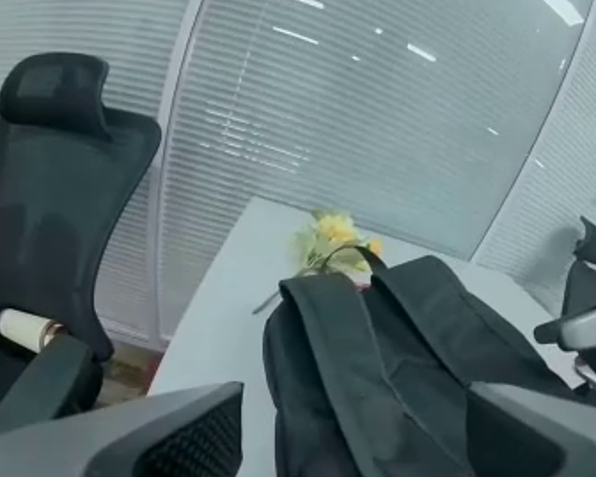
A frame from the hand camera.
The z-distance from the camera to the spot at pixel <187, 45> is 62.3 centimeters.
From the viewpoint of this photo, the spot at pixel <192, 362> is 26.9 centimeters away.
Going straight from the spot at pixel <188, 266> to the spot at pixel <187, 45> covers 66.4 centimeters.
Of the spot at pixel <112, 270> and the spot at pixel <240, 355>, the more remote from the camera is the spot at pixel <112, 270>.
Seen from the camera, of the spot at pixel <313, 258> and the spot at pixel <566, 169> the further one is the spot at pixel <566, 169>.
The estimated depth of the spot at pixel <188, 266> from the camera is 91.0 centimeters.
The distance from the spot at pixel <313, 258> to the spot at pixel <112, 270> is 84.5 centimeters.
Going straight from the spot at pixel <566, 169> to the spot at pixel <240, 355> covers 120.1 centimeters.
